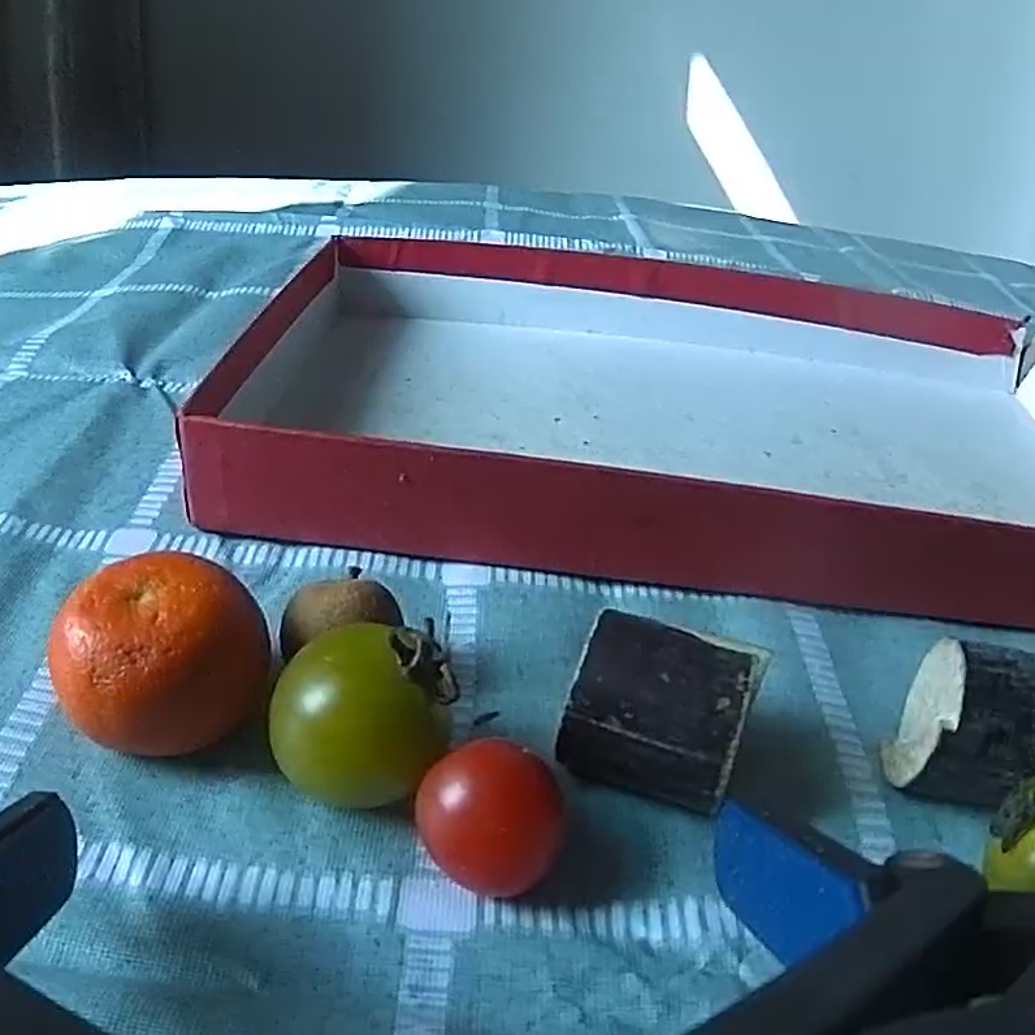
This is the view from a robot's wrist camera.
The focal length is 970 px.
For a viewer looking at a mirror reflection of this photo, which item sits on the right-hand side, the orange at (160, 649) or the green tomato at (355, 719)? The orange
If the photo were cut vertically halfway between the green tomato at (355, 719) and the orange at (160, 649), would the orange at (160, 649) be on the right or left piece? Left
